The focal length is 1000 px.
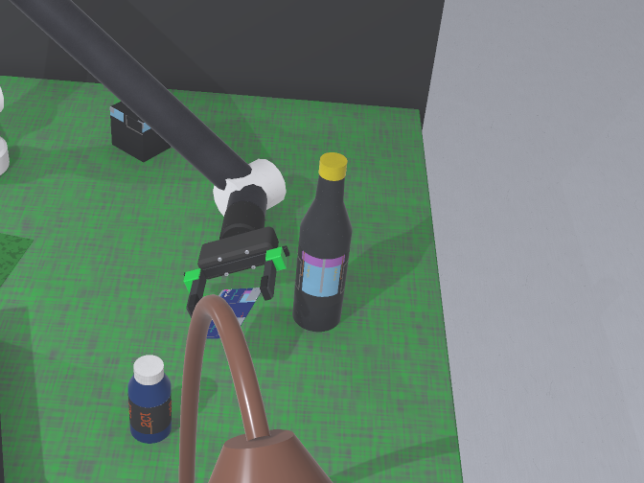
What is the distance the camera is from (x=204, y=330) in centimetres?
68.7

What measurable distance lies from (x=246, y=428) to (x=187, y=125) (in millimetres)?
749

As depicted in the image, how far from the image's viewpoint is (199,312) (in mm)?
653

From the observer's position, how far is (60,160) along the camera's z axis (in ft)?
4.71

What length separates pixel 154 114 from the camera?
124.2 cm

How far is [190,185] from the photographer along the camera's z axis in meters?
1.42

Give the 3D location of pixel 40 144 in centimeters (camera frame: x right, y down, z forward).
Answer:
(-41.2, -14.2, 146.2)

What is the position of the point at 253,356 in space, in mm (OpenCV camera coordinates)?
(-80, 134, 1165)

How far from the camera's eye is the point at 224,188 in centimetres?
129.7

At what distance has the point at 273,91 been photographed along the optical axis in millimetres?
1613

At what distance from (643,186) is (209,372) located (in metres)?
1.96

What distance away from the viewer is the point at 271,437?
56.3 centimetres

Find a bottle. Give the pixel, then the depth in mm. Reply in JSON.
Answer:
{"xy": [149, 401], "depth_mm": 1012}
